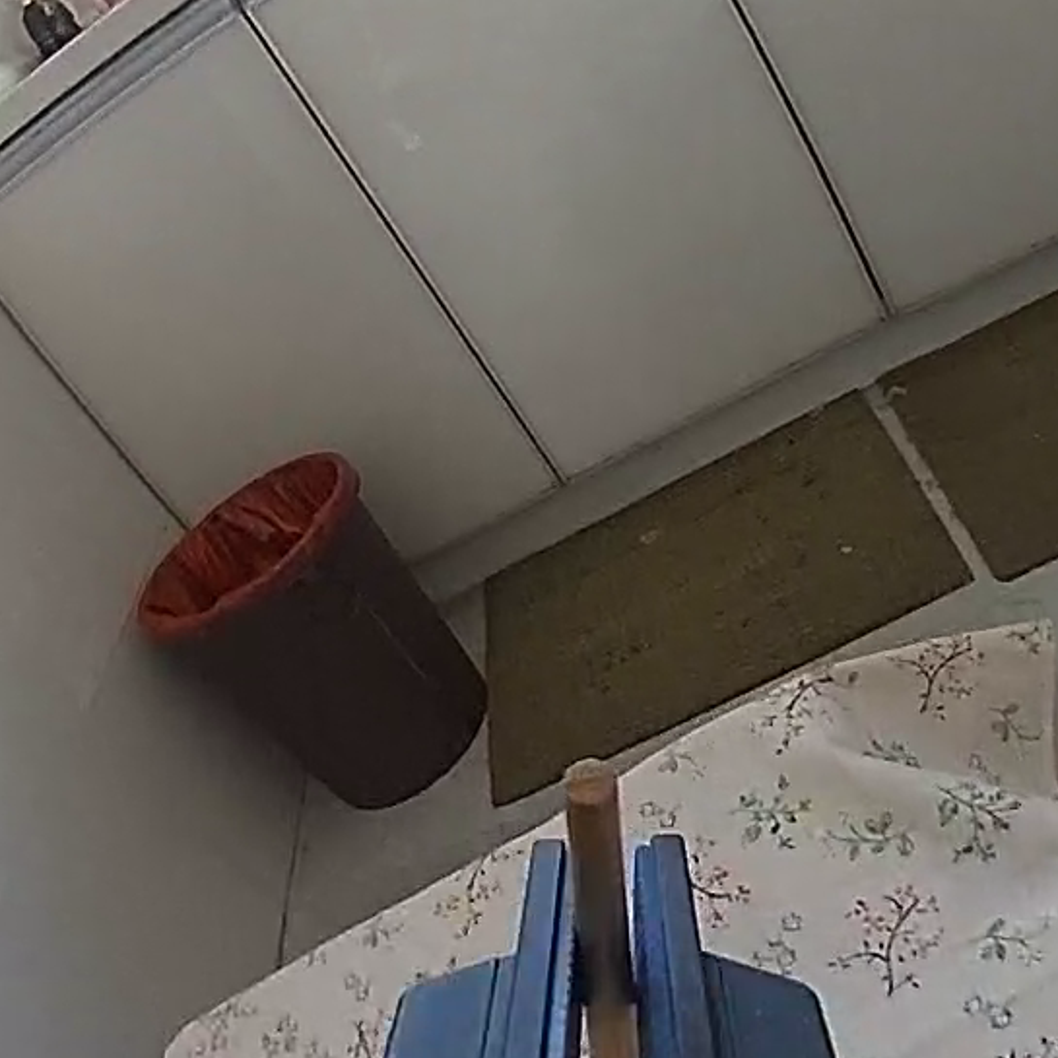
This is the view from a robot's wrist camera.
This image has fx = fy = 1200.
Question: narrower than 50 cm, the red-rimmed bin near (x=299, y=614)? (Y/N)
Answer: Y

